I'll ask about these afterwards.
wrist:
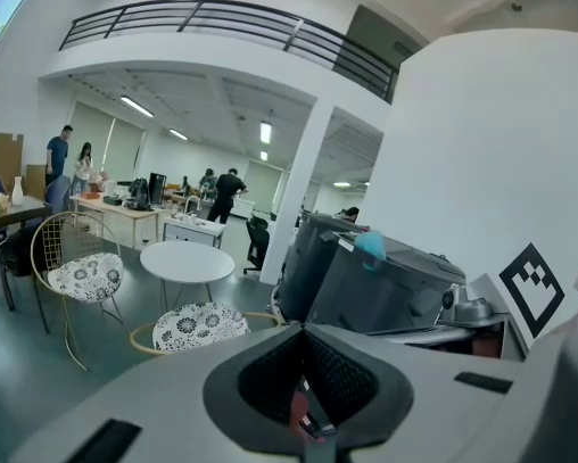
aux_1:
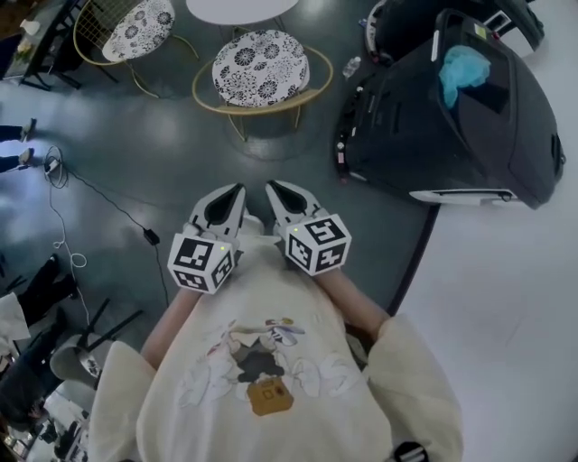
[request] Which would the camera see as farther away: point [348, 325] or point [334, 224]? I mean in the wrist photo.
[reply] point [334, 224]
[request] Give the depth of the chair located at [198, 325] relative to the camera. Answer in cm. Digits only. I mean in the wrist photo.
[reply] 69.2
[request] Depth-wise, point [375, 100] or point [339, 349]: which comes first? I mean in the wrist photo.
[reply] point [339, 349]
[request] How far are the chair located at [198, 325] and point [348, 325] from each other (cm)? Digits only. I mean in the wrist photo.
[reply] 67.5
